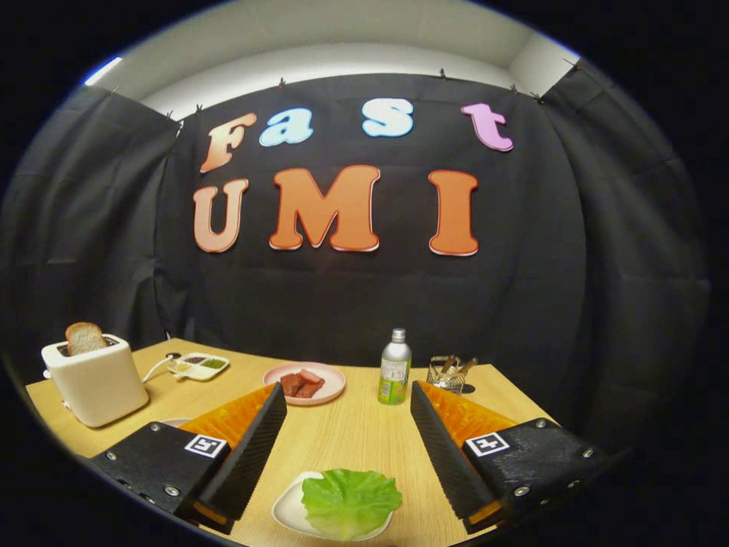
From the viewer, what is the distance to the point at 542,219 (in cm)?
73.8

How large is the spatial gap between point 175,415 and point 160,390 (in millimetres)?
133

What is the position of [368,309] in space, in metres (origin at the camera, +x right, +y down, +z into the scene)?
(0.014, 0.133, 0.796)

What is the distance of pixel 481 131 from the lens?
0.770 meters

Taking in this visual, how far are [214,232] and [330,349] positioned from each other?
2.337 ft

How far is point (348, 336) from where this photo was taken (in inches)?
31.64

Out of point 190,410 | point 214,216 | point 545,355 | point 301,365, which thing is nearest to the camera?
point 190,410

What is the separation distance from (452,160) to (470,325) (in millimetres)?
661

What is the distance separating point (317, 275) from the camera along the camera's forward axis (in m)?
0.817

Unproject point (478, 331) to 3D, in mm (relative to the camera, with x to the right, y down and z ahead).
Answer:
(391, 221, 765)

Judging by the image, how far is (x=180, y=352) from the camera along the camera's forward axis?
2.082ft

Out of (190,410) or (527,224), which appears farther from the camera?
(527,224)

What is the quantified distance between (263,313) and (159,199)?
0.962 meters

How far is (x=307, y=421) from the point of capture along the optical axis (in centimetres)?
38.7

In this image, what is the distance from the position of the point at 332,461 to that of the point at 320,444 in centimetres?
5.0

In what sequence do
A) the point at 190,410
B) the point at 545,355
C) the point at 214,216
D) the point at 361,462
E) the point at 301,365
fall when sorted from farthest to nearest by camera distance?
the point at 214,216 → the point at 545,355 → the point at 301,365 → the point at 190,410 → the point at 361,462

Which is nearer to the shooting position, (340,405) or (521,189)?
(340,405)

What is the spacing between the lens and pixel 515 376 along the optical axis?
73.9 centimetres

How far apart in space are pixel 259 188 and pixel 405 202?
1.809 ft

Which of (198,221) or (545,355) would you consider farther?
(198,221)

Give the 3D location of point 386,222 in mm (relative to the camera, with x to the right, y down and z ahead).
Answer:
(71, -188, 790)

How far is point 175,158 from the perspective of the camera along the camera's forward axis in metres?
0.932

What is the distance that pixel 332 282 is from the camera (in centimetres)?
81.0
